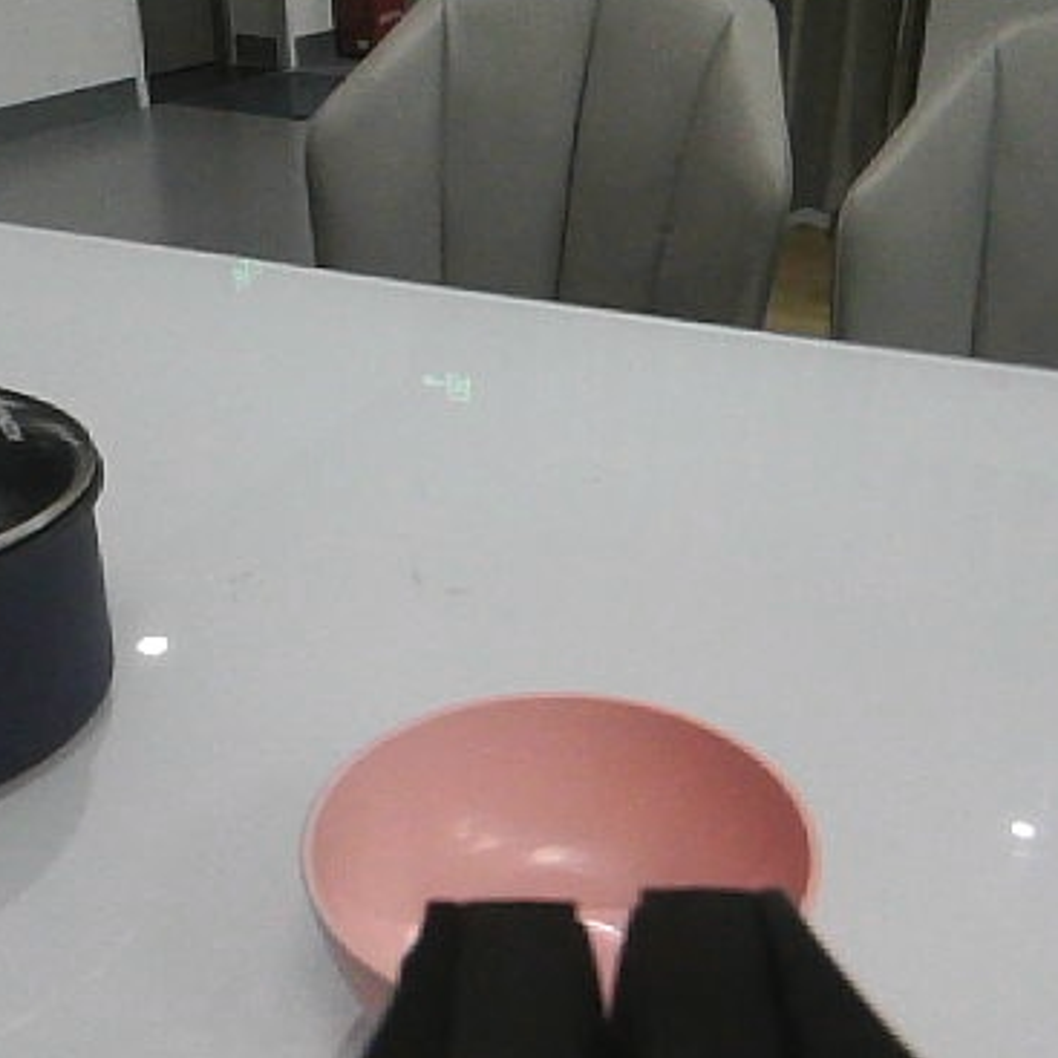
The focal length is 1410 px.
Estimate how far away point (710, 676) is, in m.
0.547
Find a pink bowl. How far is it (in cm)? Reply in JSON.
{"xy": [578, 799], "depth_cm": 42.5}
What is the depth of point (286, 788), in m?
0.475
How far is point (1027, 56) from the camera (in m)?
1.208
